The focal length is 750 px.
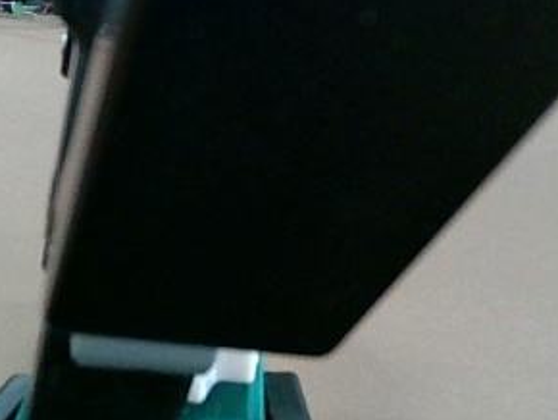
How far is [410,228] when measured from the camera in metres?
0.081

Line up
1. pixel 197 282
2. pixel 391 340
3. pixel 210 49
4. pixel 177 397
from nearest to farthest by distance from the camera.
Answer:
pixel 210 49
pixel 197 282
pixel 177 397
pixel 391 340

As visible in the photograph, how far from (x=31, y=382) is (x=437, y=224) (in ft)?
0.224

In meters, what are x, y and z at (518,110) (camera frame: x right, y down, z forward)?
(0.022, -0.009, 0.071)

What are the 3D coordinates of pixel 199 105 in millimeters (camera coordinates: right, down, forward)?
(-7, -10, 68)

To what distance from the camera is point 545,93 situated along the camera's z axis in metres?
0.069

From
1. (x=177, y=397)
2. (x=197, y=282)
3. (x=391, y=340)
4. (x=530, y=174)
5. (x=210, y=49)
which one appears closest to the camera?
(x=210, y=49)

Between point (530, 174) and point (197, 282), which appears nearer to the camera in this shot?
point (197, 282)

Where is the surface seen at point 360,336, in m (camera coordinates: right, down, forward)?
(0.022, 0.035, 0.216)

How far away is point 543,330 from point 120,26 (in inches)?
7.51

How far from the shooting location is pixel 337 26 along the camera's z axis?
0.063 meters

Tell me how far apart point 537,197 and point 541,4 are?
10.36 inches

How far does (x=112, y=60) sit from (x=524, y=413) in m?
0.159

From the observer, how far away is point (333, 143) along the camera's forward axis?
0.237 feet

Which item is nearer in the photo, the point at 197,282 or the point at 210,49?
the point at 210,49

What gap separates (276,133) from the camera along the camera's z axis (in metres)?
0.071

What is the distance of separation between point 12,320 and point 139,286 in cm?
14.2

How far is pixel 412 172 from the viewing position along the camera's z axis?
7.6 cm

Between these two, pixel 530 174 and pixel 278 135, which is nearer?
pixel 278 135

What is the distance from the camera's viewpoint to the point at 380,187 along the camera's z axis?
7.7 centimetres

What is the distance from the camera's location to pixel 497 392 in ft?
0.646

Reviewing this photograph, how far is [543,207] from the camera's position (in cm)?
30.3
